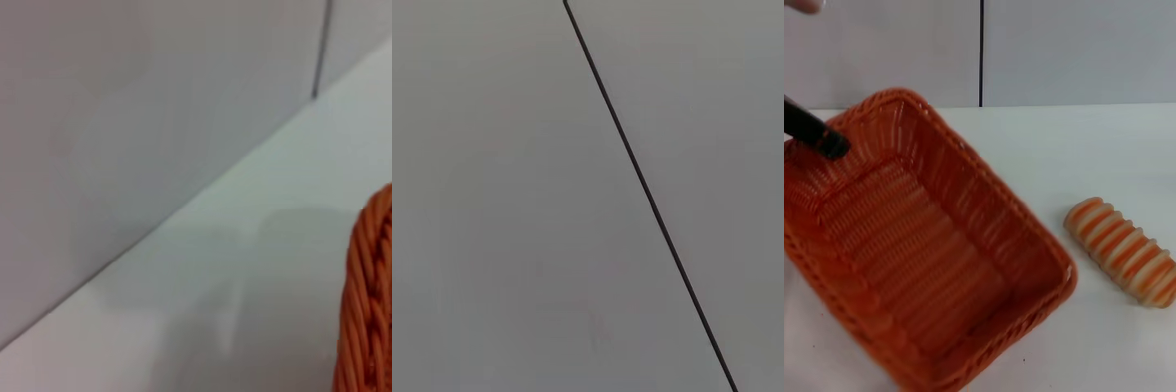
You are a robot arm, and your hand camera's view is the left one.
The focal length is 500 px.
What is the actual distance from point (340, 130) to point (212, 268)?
148 mm

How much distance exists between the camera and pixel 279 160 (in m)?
0.379

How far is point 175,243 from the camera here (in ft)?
1.172

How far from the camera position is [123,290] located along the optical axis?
343 mm

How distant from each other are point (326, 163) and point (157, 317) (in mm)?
168

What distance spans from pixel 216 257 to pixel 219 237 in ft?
0.049

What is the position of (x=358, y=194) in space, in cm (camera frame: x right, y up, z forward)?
(11.7, 0.1, 35.7)

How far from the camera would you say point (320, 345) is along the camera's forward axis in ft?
1.005

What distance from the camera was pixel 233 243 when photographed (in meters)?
0.353

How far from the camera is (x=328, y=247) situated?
1.116 ft

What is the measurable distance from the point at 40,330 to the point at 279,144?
0.217m

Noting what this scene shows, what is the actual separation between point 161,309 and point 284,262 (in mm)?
89

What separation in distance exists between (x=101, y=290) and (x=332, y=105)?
22.7cm

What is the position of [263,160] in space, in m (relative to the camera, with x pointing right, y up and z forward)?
(0.051, 0.027, 0.379)

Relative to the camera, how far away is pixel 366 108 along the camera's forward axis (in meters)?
0.391

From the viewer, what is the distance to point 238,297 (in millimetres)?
330

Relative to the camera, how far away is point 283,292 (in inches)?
12.89

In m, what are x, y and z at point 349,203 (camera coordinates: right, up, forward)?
(0.109, -0.005, 0.355)
